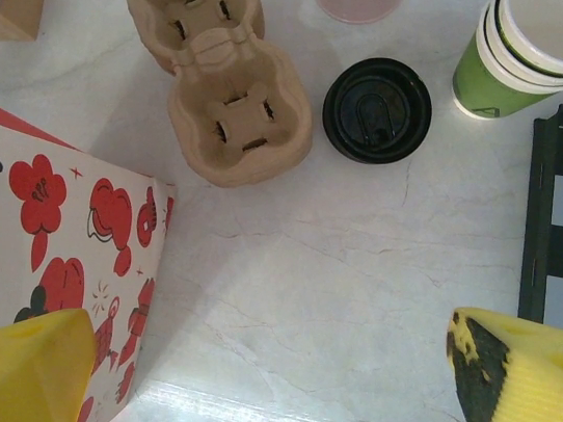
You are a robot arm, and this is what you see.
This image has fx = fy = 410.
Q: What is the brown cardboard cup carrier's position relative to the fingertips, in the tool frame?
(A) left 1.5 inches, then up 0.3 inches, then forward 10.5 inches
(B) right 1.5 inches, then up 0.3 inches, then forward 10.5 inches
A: A
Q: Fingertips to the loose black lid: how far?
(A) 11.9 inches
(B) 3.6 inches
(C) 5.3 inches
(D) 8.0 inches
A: A
